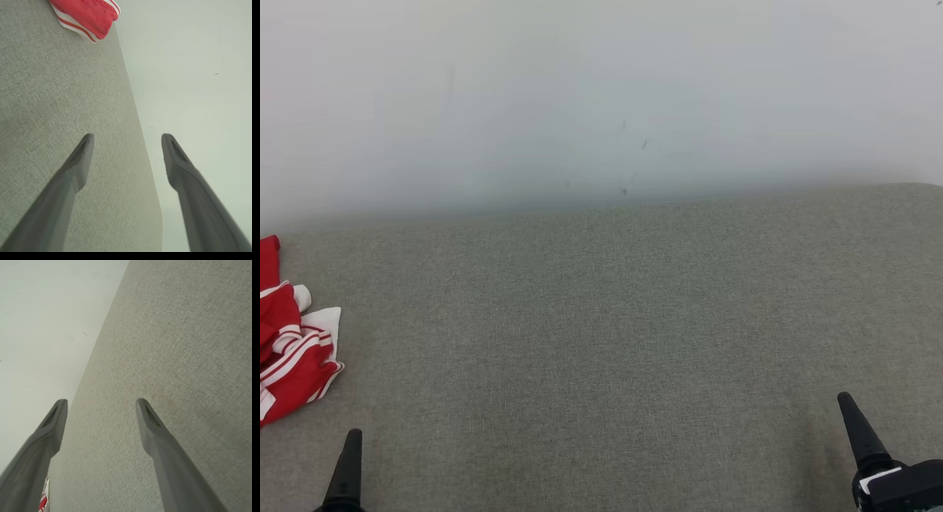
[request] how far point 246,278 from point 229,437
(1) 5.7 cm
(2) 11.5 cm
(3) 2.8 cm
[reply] 2
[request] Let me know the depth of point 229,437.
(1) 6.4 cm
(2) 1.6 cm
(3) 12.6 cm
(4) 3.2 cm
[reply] 3
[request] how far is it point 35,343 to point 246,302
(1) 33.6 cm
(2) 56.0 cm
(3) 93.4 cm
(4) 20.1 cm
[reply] 2
